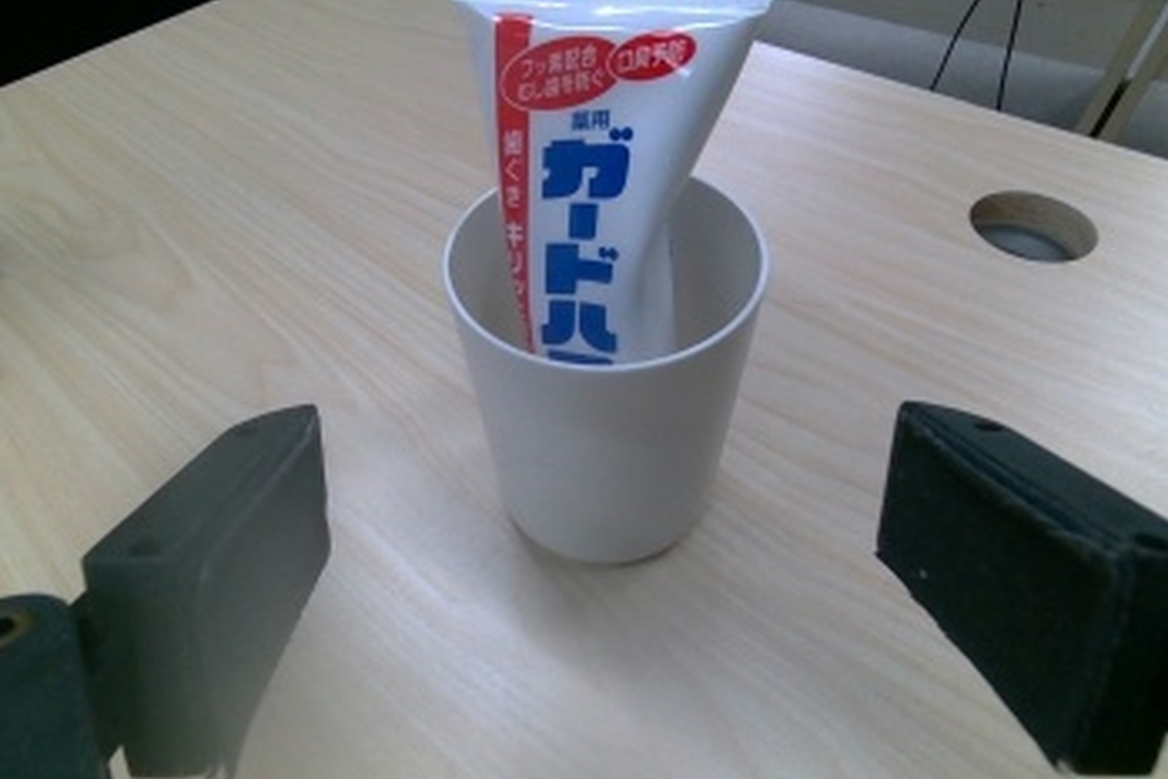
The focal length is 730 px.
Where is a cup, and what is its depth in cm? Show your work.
Location: (604, 432)
Edges: (475, 380), (742, 366)
Size in the image = √((742 − 475)² + (380 − 366)²) = 267 px
Actual size ≈ 6.2 cm
Depth = focal length × actual size / size in the image = 730 × 6.2 / 267 = 17.0 cm
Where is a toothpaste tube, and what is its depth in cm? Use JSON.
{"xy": [607, 71], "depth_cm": 13.5}
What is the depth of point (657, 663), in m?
0.204
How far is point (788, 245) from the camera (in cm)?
31.5
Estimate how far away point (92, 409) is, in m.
0.283
